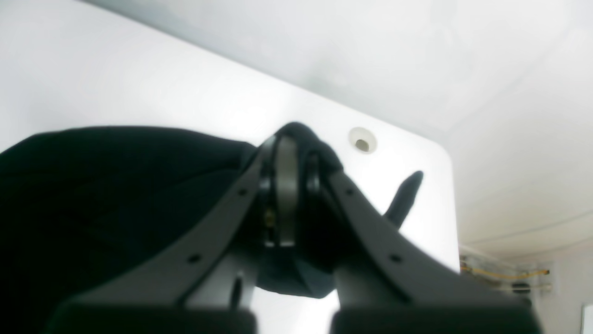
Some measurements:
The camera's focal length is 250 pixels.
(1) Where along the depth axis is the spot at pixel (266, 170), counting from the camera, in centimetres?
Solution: 10 cm.
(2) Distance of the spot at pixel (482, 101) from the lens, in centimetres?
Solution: 54 cm.
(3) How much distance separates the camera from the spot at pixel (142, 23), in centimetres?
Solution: 54 cm.
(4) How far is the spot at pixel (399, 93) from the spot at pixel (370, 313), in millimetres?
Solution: 590 mm.
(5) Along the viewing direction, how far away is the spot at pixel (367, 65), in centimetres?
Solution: 52 cm.
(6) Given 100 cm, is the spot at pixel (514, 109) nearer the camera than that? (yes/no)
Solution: Yes.
